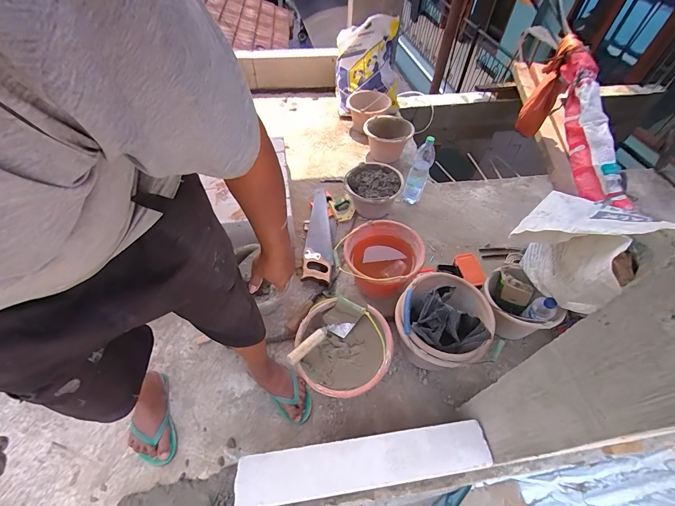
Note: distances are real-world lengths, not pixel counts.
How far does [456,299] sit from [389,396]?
0.375m

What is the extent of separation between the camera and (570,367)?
1.693ft

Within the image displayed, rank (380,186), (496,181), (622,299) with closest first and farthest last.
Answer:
(622,299) → (380,186) → (496,181)

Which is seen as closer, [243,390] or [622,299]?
[622,299]

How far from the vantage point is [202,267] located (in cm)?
57.7

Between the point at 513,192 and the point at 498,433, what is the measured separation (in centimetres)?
128.8

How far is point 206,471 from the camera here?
0.901 metres

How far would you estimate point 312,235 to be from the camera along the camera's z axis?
142.5 centimetres

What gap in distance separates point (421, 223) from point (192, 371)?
112.3cm

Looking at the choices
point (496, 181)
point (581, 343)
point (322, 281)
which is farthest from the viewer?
point (496, 181)

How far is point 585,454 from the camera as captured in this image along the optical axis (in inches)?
37.45

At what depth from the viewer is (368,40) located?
6.042ft

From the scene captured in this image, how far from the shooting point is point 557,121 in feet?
6.175

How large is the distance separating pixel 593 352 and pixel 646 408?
8.5 cm

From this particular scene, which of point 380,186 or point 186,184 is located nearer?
point 186,184

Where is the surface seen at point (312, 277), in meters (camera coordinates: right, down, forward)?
(-0.097, 0.097, 1.269)

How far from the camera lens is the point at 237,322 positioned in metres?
0.712

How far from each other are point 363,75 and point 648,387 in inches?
76.97

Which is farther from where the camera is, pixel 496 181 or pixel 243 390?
pixel 496 181

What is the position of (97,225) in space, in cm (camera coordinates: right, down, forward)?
(-25.1, -2.9, 33.9)

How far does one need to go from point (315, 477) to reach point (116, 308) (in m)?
0.572

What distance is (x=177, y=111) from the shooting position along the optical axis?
0.727ft

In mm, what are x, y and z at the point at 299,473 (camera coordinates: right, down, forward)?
(-87, 506, 743)
